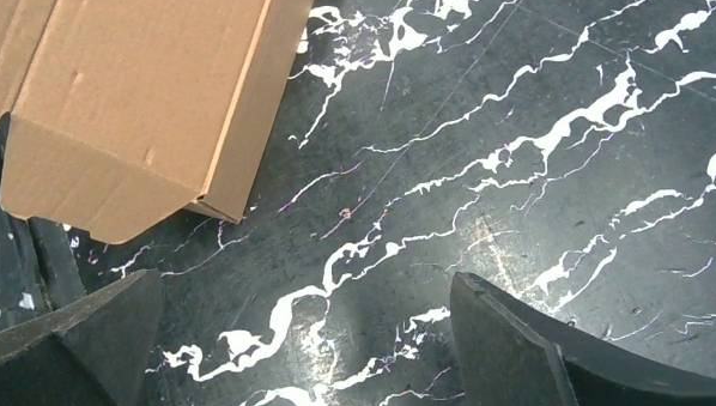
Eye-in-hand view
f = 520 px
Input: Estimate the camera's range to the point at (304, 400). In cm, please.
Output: ~26.5 cm
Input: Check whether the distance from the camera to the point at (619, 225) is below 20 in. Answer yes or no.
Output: Yes
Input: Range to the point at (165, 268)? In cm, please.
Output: ~29.8 cm
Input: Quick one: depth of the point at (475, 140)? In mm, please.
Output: ~283 mm
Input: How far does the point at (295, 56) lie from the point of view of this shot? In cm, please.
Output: ~31.5 cm
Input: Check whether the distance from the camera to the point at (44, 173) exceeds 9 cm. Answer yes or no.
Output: Yes
